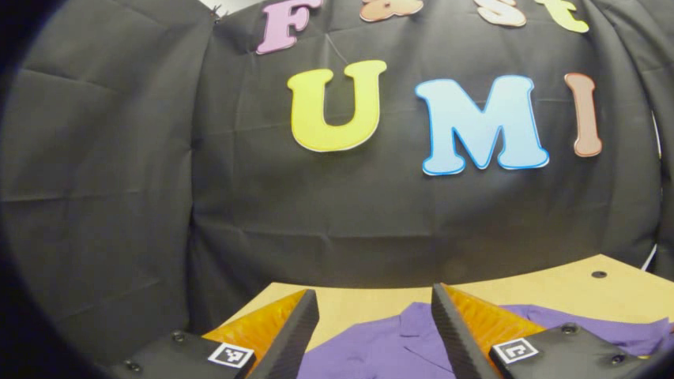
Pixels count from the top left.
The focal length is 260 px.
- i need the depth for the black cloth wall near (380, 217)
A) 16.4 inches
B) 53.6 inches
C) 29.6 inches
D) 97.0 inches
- C
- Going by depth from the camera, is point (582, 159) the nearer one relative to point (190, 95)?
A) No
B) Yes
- B
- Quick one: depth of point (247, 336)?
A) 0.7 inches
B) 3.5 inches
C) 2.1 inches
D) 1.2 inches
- B
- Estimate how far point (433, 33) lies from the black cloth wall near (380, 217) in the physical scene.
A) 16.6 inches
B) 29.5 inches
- B
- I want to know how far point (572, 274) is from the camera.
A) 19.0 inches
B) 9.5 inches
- A
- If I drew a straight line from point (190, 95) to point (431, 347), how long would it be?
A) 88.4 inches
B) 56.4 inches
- B
